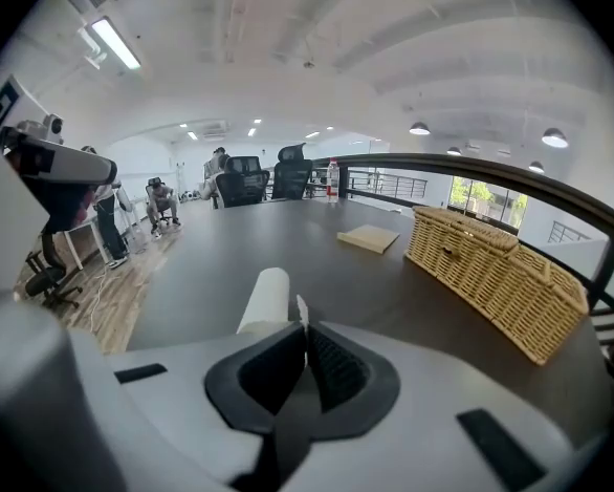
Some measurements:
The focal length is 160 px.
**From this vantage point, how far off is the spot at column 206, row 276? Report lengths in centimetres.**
About 23.2 centimetres

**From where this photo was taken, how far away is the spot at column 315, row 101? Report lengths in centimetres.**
About 309.0 centimetres

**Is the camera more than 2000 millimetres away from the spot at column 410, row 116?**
Yep

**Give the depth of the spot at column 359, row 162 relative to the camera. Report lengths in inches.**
About 34.1 inches

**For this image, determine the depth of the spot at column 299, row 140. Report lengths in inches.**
About 210.6 inches

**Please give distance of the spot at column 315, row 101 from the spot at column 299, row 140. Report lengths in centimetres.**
About 236.3 centimetres

